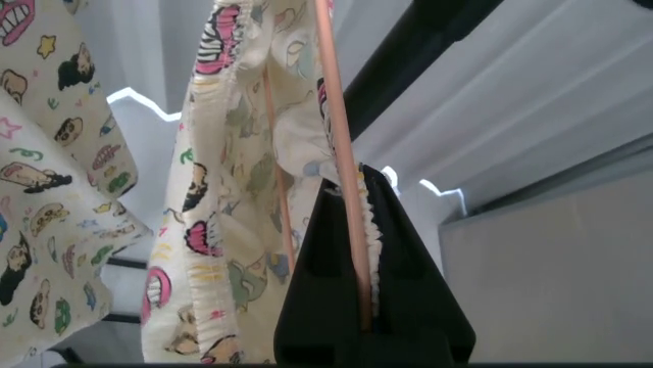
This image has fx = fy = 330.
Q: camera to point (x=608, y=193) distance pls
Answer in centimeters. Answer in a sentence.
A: From the viewpoint of this photo, point (x=608, y=193) is 100.2cm away.
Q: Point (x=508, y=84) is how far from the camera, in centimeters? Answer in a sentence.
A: Point (x=508, y=84) is at a depth of 90.5cm.
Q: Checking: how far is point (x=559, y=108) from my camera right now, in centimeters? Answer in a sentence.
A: The distance from the camera to point (x=559, y=108) is 99.9cm.
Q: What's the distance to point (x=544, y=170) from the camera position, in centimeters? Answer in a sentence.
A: Point (x=544, y=170) has a depth from the camera of 132.3cm.
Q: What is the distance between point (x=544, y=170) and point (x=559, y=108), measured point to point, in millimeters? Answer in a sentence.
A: As the crow flies, point (x=544, y=170) to point (x=559, y=108) is 405mm.
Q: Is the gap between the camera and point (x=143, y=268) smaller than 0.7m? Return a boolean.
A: false
